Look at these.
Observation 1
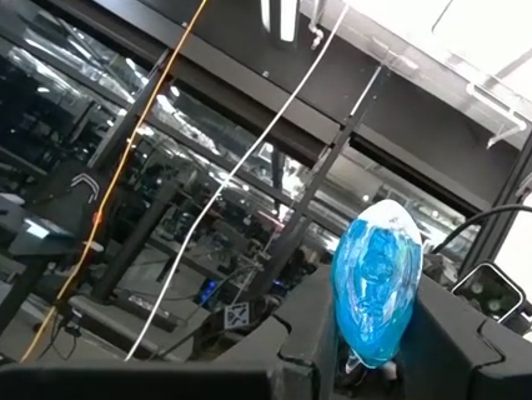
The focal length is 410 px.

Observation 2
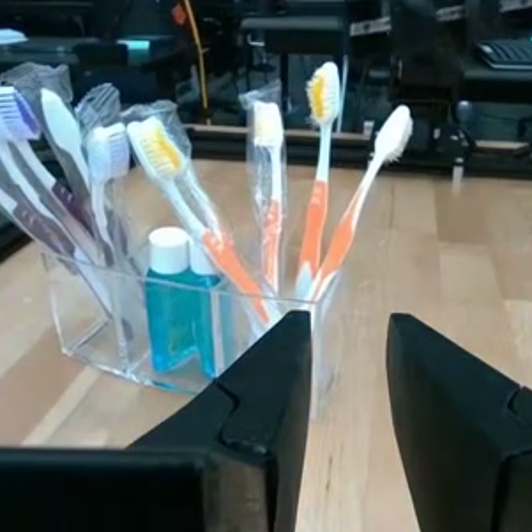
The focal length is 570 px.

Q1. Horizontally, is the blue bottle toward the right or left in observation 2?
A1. left

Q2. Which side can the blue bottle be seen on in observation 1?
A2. right

